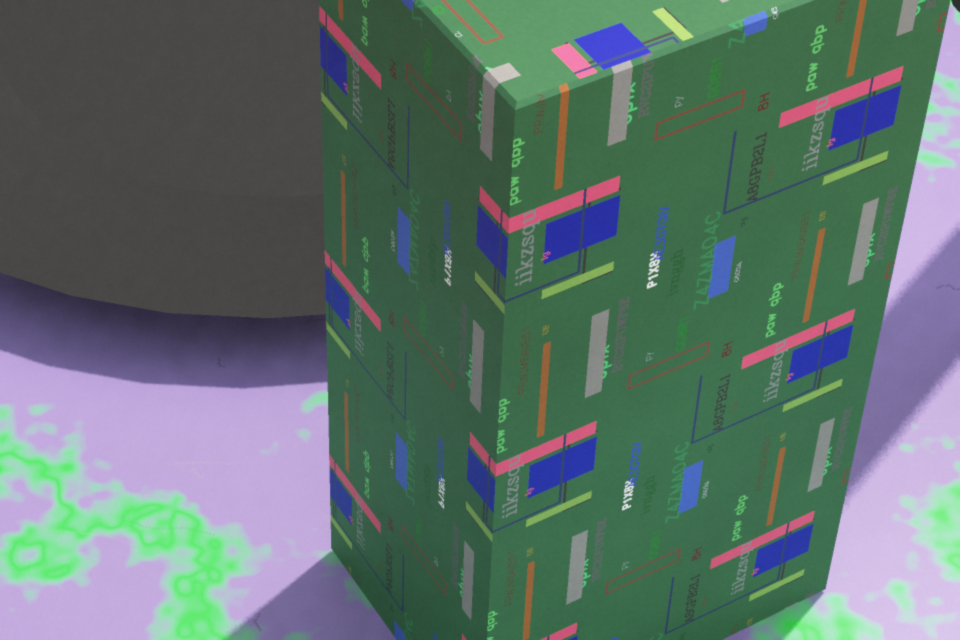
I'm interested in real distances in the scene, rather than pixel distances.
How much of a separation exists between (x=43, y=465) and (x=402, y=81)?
181 mm

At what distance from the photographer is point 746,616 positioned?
0.506 m

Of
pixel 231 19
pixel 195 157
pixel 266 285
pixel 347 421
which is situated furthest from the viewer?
pixel 231 19

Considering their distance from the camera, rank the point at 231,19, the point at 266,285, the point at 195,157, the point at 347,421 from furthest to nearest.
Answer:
the point at 231,19, the point at 195,157, the point at 266,285, the point at 347,421

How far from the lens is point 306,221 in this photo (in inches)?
23.05

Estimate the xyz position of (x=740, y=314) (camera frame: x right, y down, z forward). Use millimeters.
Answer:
(48, -1, 431)

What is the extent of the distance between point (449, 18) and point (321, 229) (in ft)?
0.687

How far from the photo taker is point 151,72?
2.074 feet

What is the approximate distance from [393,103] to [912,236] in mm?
235

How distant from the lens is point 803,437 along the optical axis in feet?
1.545

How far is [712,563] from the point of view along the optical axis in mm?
483

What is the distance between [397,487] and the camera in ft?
1.540

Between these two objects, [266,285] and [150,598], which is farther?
[266,285]

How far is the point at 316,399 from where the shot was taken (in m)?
0.554

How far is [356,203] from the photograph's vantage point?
434mm

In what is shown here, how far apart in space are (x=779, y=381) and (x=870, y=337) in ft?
0.072

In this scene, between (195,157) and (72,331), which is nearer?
(72,331)

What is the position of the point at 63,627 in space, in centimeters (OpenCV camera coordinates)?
(-8.9, 6.6, 50.4)

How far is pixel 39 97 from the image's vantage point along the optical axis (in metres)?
0.623

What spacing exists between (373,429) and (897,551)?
131 millimetres

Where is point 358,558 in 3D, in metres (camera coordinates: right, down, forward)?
(-0.026, 0.051, 0.507)

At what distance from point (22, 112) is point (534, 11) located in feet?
0.891

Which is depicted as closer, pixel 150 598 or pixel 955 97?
pixel 150 598
